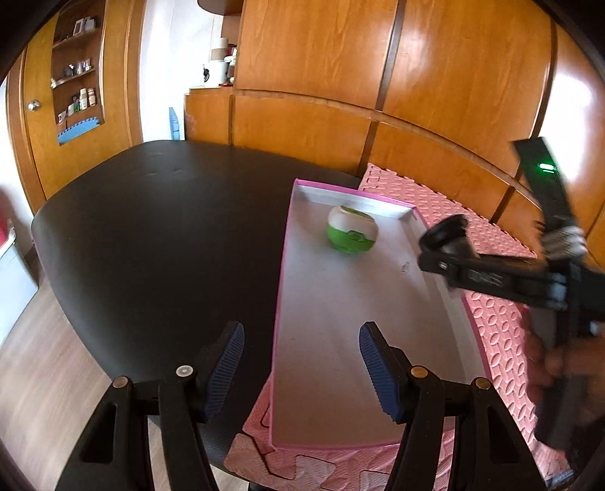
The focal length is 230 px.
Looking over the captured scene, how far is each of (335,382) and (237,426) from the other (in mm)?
79

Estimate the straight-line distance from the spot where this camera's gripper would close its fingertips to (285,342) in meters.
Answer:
0.050

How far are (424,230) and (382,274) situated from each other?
0.359ft

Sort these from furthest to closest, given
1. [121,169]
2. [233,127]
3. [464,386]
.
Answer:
[233,127] > [121,169] > [464,386]

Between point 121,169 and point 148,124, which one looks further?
point 148,124

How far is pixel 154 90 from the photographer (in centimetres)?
101.7

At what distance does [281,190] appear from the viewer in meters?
0.399

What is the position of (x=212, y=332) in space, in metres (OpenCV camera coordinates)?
(-0.079, 0.062, 0.190)

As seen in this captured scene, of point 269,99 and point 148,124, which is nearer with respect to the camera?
point 269,99

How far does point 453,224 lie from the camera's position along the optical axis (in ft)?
0.573

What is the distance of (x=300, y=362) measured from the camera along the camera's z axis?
163 mm

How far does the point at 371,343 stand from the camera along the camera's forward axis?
97 millimetres

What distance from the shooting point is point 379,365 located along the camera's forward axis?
3.33 inches

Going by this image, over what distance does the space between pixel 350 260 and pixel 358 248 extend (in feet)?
0.086

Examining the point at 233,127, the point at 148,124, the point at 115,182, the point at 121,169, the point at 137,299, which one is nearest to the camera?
the point at 137,299

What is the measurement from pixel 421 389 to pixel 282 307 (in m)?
0.143

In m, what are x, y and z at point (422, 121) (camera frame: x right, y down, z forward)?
(0.267, -0.314, 0.390)

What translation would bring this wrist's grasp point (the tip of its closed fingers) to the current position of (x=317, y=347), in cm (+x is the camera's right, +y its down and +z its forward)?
(1.3, 3.1, 4.3)

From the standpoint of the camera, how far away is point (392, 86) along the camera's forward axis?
364 millimetres

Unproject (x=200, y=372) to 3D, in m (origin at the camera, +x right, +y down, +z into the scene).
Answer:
(-0.036, 0.039, 0.072)

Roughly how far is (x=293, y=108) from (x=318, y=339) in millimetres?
536

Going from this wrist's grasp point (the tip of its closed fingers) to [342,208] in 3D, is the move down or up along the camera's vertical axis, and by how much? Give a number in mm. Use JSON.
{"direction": "up", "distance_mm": 90}

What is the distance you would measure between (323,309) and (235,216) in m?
0.202

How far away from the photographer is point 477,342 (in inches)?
6.62

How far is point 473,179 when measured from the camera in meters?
0.417

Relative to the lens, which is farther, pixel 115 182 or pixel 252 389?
pixel 115 182

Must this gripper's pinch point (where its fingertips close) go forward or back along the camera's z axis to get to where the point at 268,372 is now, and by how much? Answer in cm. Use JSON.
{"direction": "forward", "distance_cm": 3.6}
